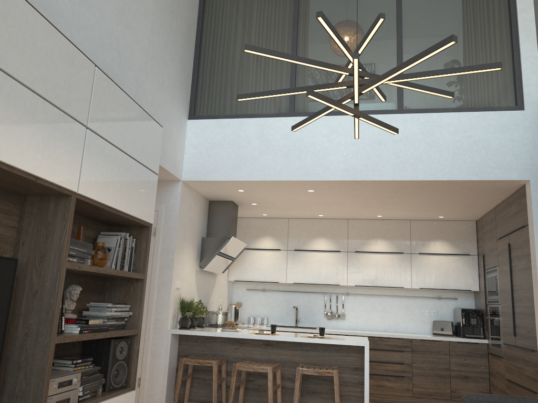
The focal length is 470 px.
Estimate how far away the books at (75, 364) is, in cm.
290.1
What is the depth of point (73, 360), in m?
2.90
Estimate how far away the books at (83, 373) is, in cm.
289.1
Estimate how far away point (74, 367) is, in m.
2.88
